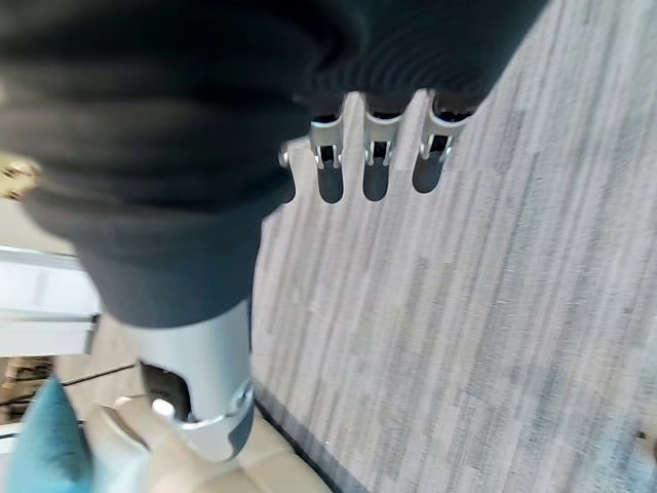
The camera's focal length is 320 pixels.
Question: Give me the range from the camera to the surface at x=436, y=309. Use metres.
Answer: 0.684m.

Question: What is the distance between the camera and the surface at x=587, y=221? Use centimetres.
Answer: 51.3cm.

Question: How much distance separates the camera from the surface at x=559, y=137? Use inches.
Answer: 21.7in.

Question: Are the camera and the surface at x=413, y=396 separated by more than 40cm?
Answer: Yes.

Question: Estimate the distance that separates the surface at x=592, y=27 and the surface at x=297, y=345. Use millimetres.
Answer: 955mm.

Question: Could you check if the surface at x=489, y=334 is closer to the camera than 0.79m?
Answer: Yes.

